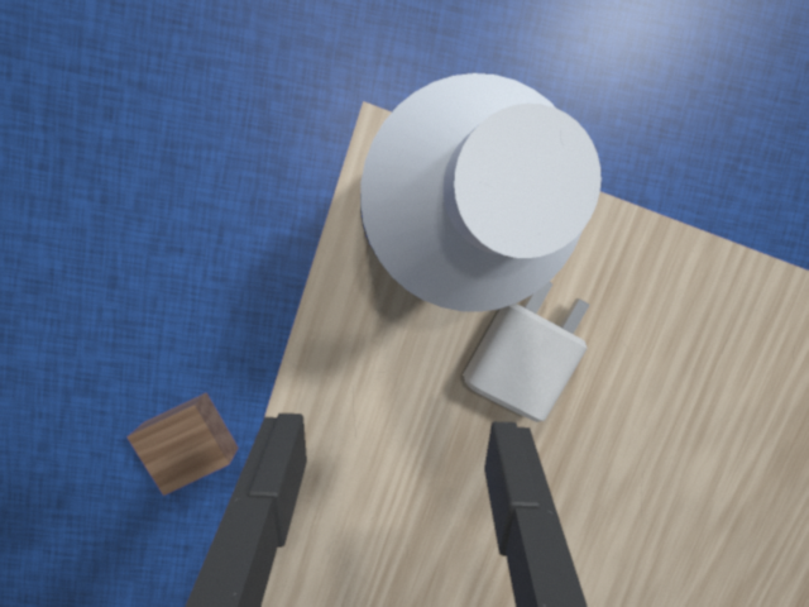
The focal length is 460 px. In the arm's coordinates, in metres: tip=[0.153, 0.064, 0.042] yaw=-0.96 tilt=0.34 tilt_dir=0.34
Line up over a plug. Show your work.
Plug: pixel (527, 357)
Going straight down, the gripper lands at: (381, 354)
Error right in the image ~ 0.069 m
Error up in the image ~ 0.006 m
Image right, in the arm's axes = (cos(yaw), sin(yaw)) = (cos(-0.96), sin(-0.96)) = (0.574, -0.819)
Image up, in the arm's axes = (-sin(yaw), cos(yaw)) = (0.819, 0.574)
Move = error right * image right + error up * image up = 0.069 * (0.574, -0.819) + 0.006 * (0.819, 0.574) = (0.045, -0.053) m
New position = tip + move = (0.153, 0.064) + (0.045, -0.053) = (0.198, 0.011) m
Length of the move = sqrt(0.045**2 + (-0.053)**2) = 0.070 m
Lined up already (within 0.02 m)? 0.070 >= 0.02, so no
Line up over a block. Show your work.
Block: pixel (183, 444)
Going straight down, the gripper lands at: (381, 354)
Error right in the image ~ -0.092 m
Error up in the image ~ -0.041 m
Image right, in the arm's axes = (cos(yaw), sin(yaw)) = (cos(-0.96), sin(-0.96)) = (0.574, -0.819)
Image up, in the arm's axes = (-sin(yaw), cos(yaw)) = (0.819, 0.574)
Move = error right * image right + error up * image up = -0.092 * (0.574, -0.819) + (-0.041) * (0.819, 0.574) = (-0.086, 0.052) m
New position = tip + move = (0.153, 0.064) + (-0.086, 0.052) = (0.067, 0.116) m
Length of the move = sqrt((-0.086)**2 + 0.052**2) = 0.100 m
Lined up already (within 0.02 m)? 0.100 >= 0.02, so no
